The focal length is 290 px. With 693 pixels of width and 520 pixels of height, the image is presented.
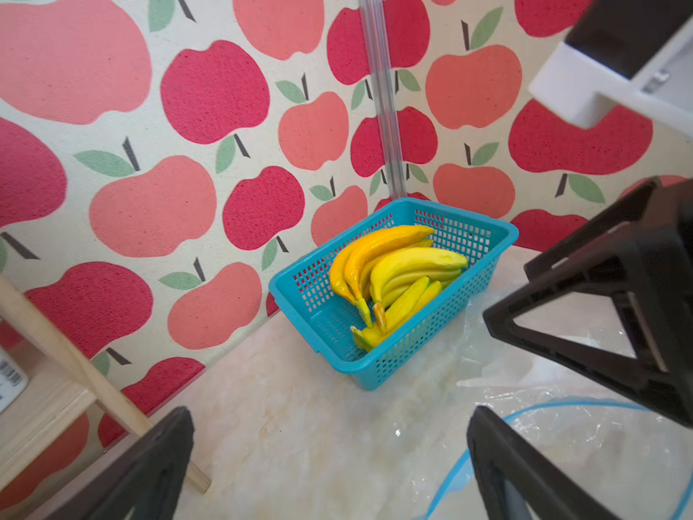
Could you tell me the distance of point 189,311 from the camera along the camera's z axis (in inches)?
20.70

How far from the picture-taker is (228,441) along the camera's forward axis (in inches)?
16.37

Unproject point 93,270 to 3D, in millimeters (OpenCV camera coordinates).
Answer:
(-377, 15, 416)

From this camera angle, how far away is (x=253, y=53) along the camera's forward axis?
1.629 ft

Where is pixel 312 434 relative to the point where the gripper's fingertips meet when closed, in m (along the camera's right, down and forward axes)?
(-0.042, 0.173, 0.300)

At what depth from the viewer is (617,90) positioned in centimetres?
9.5

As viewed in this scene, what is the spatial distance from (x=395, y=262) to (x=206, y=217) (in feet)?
1.112

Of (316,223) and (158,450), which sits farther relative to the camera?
(316,223)

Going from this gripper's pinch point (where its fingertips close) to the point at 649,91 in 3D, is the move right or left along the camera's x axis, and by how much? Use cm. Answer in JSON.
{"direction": "right", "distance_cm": 9.8}

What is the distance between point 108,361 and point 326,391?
1.164 ft

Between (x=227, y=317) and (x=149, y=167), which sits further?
(x=227, y=317)

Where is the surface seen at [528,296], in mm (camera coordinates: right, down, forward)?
(80, 15, 134)

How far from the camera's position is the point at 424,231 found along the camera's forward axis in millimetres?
530

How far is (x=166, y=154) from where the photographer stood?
0.445 meters

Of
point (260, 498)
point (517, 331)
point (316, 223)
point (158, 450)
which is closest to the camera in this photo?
point (158, 450)

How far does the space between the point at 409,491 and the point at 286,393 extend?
0.214 metres

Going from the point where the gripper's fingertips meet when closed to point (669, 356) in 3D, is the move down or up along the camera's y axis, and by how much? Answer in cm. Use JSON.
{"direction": "up", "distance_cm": 2.3}

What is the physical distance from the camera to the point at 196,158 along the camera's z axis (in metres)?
0.475

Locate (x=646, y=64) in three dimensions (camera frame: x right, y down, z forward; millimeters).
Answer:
(88, -54, 89)

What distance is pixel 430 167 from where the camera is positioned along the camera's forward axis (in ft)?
2.367

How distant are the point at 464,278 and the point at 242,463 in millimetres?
378

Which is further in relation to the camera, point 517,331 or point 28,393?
point 28,393

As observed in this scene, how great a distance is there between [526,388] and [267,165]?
53.4cm

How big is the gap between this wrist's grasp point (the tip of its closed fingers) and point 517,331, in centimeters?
9.8

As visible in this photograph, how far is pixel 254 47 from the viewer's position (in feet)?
1.627

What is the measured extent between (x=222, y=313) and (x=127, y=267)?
0.183 m

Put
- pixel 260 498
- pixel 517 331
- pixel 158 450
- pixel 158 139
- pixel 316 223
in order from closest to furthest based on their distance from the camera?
pixel 158 450, pixel 517 331, pixel 260 498, pixel 158 139, pixel 316 223
